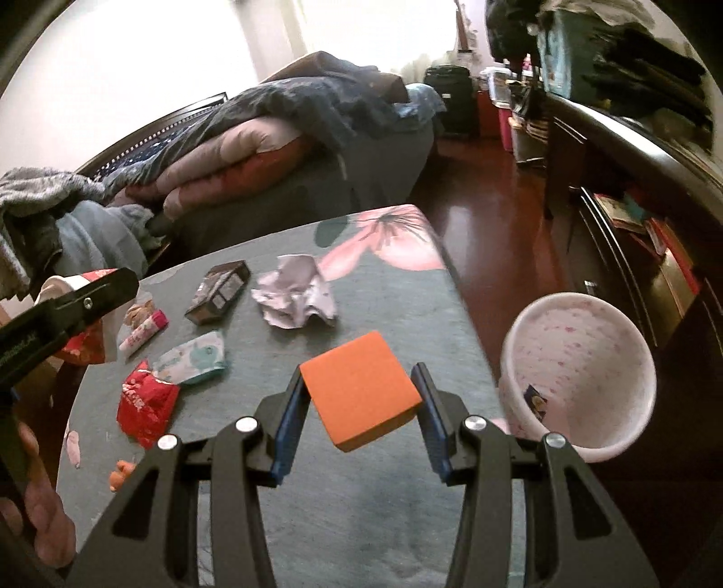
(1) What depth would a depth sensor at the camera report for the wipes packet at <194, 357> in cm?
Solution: about 22 cm
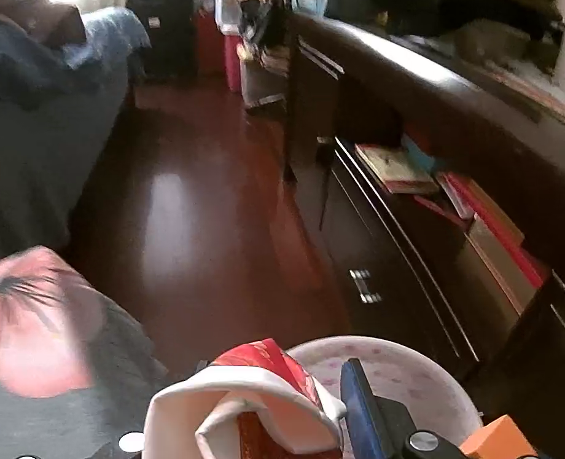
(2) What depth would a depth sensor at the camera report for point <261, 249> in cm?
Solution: about 111 cm
